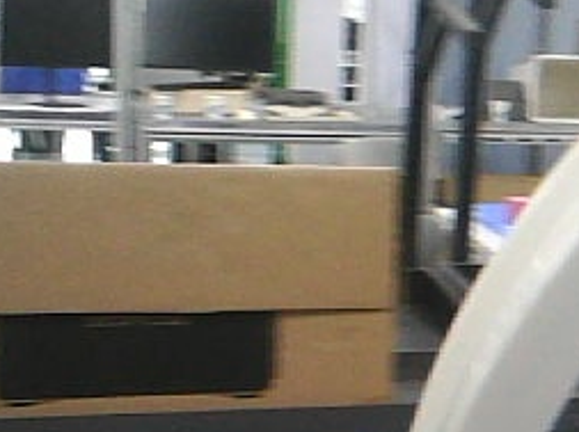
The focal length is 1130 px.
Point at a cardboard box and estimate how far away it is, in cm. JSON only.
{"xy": [3, 289], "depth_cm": 92.3}
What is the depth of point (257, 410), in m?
0.97
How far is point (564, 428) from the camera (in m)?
1.04
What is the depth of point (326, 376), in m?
1.01
